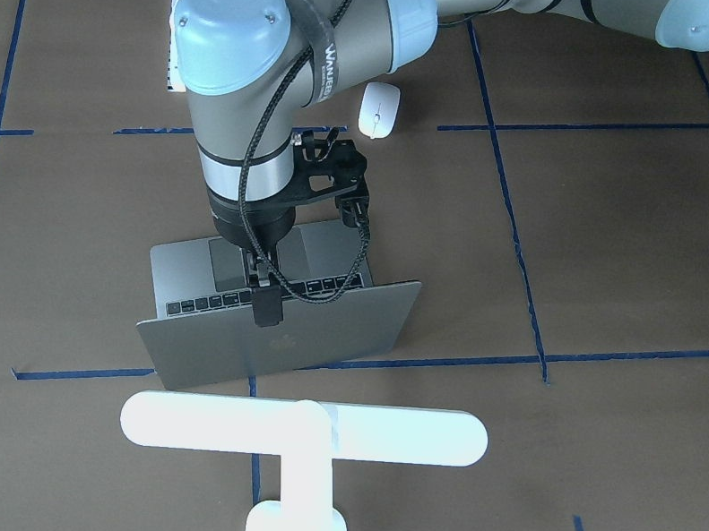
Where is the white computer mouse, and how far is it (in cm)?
(380, 100), 100.7 cm
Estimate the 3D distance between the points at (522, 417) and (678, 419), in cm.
21.4
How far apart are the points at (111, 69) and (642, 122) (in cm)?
89.8
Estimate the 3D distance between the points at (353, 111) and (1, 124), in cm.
56.3
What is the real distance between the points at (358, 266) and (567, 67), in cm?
55.6
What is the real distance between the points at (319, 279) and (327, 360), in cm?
11.9
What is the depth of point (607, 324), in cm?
88.6
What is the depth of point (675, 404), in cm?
84.4
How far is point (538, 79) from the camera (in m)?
1.067
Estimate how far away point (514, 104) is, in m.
1.050
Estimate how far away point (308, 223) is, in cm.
92.4
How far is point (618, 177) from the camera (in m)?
0.996
